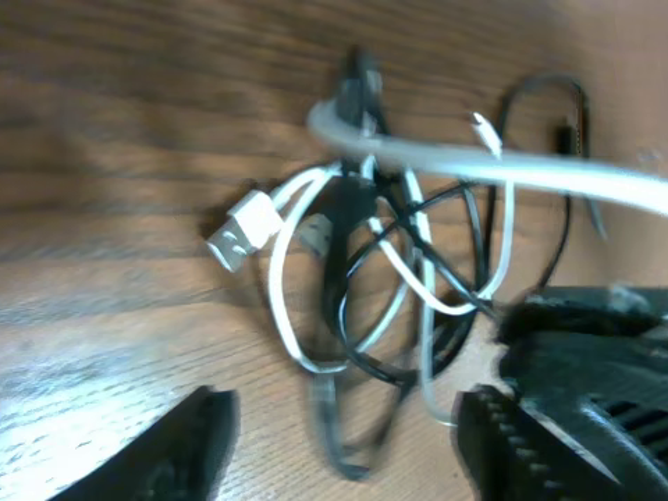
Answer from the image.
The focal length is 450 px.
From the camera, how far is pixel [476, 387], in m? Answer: about 0.273 m
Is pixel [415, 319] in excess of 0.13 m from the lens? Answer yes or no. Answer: yes
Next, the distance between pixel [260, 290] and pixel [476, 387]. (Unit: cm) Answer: about 17.2 cm
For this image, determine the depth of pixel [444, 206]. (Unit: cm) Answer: about 22.6 cm
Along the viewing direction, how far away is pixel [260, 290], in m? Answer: about 0.163 m
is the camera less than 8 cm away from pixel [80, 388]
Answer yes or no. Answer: no
